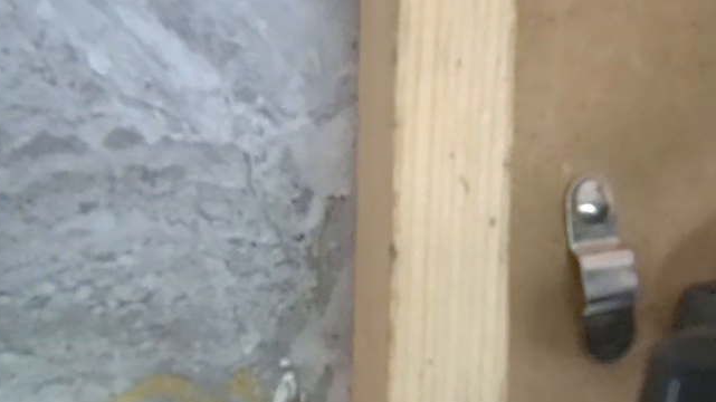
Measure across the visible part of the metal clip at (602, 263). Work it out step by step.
Real size ≈ 2.3 cm
Edge pixels: (589, 177), (618, 357)
Size in pixels = √((618 - 589)² + (357 - 177)²) = 182 px
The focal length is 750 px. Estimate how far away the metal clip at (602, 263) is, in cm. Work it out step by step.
Depth = focal length × real size / size in pixels = 750 × 2.3 / 182 = 9.5 cm
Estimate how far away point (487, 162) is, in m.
0.087
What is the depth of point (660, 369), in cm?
7.7
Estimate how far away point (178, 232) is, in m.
0.096
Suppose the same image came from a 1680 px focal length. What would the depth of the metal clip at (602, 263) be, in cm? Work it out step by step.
Depth = focal length × real size / size in pixels = 1680 × 2.3 / 182 = 21.2 cm
